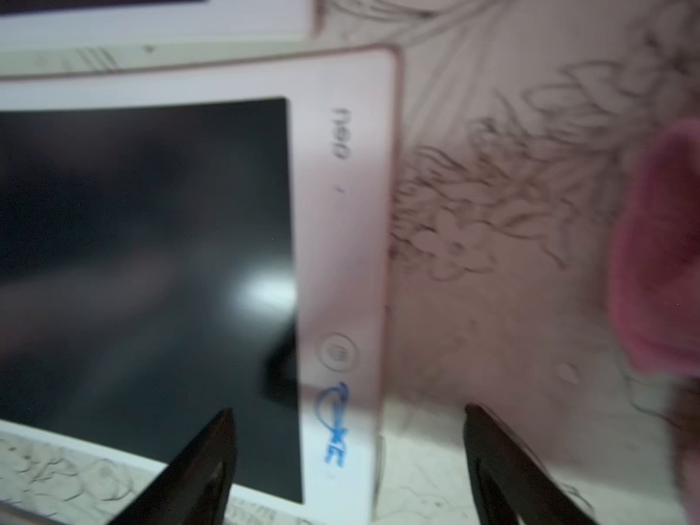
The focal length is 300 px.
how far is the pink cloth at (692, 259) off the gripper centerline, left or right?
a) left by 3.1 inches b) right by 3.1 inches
b)
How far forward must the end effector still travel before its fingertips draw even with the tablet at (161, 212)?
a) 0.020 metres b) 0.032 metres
b)
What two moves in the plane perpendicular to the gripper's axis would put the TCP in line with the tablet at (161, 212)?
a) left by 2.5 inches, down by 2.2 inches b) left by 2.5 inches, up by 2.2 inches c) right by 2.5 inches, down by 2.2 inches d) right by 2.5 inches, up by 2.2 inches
b)
